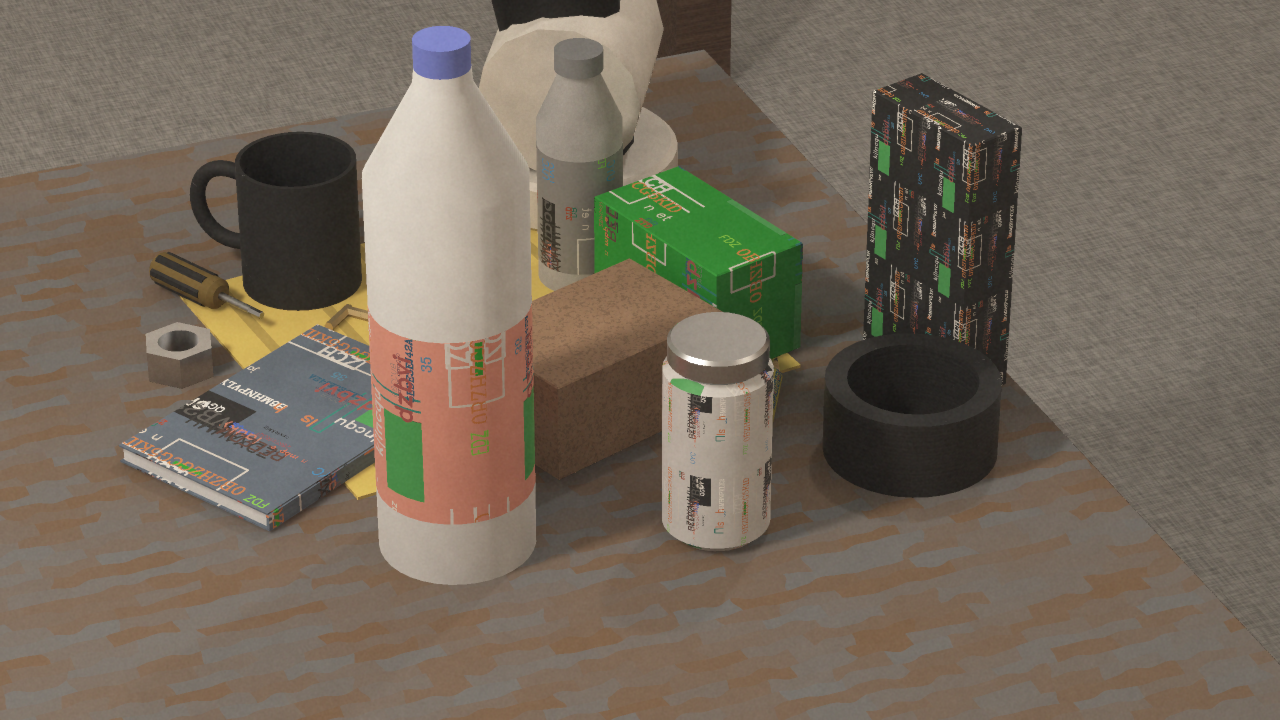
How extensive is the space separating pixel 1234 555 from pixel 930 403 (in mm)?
1003

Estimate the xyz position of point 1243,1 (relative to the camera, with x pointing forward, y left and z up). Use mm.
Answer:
(3931, -673, 400)

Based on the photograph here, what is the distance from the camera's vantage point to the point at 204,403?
2.066 m

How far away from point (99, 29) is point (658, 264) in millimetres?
1881

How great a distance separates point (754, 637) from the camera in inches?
74.45

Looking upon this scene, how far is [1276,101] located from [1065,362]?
0.595 metres

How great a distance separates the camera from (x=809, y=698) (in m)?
1.845

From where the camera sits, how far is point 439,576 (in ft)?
6.334

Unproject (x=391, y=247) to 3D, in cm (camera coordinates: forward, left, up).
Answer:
(183.2, 12.9, 5.8)

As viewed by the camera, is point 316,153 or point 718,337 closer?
point 718,337

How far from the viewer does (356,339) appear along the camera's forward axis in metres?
2.150

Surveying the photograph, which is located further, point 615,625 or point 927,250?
point 927,250

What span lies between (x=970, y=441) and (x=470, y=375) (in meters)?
0.310

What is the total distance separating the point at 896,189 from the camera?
2069mm

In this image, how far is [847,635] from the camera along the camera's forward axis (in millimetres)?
1893

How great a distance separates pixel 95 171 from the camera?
7.667 feet
